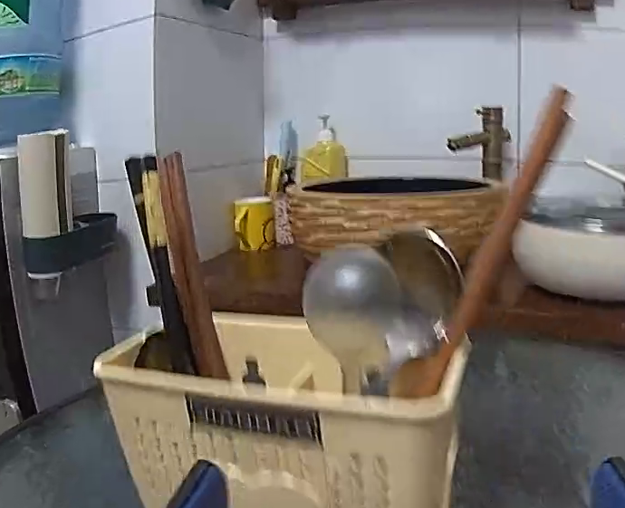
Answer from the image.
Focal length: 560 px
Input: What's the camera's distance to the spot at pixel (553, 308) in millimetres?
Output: 727
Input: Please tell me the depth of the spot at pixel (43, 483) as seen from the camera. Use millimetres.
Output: 393
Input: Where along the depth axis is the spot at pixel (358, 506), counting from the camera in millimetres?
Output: 184
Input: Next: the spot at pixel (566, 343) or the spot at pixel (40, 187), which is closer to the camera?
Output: spot at pixel (566, 343)
